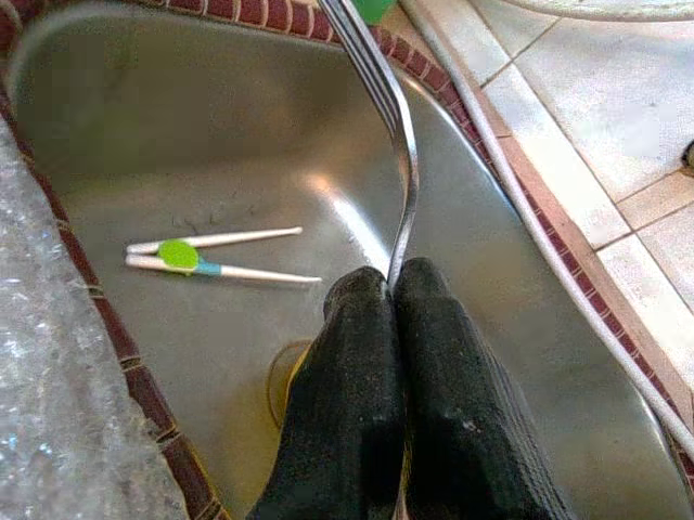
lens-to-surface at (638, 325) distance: 39.5 centimetres.
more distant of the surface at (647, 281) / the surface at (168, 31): The surface at (647, 281).
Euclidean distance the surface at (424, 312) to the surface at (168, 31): 19.2 centimetres.
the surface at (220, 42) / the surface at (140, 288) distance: 16.3 centimetres.
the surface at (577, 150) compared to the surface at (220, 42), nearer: The surface at (220, 42).
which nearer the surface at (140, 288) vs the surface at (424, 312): The surface at (424, 312).
